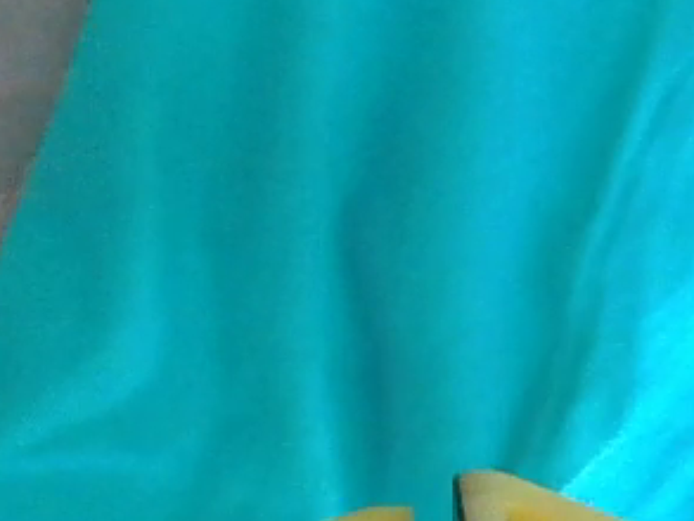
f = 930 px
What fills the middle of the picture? Wrinkled teal fabric
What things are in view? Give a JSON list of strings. ["teal fabric", "yellowish gripper fingertips", "grey-brown surface"]
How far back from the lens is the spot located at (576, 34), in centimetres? 15.5 cm
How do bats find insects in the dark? Most insect-eating bats use echolocation, listening for echoes of their own calls.
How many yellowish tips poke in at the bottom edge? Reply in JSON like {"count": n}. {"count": 2}
